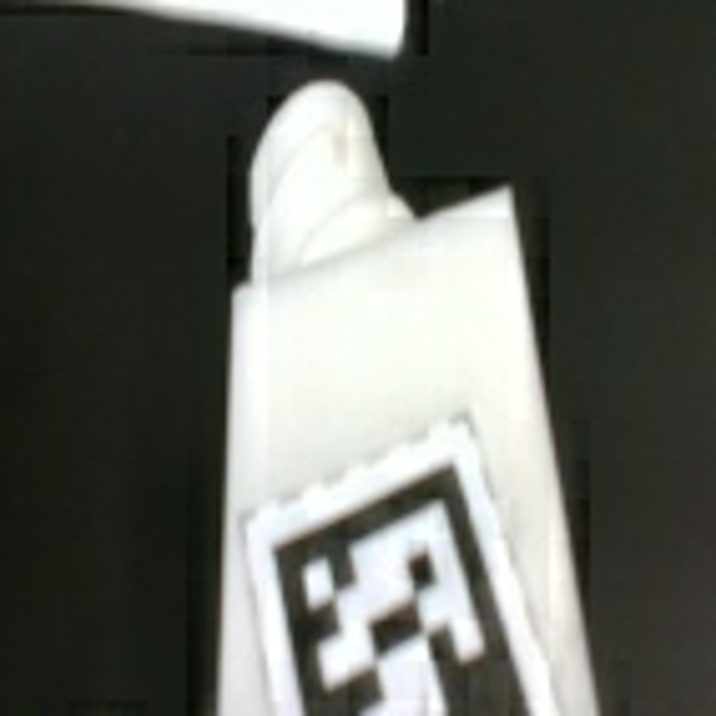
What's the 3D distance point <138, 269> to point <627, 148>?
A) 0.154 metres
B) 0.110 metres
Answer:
B)
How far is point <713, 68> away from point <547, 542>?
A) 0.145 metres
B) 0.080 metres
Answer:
A)
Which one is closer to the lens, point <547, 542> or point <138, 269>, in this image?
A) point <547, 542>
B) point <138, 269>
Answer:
A)
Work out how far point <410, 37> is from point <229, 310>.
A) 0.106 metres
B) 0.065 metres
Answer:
B)
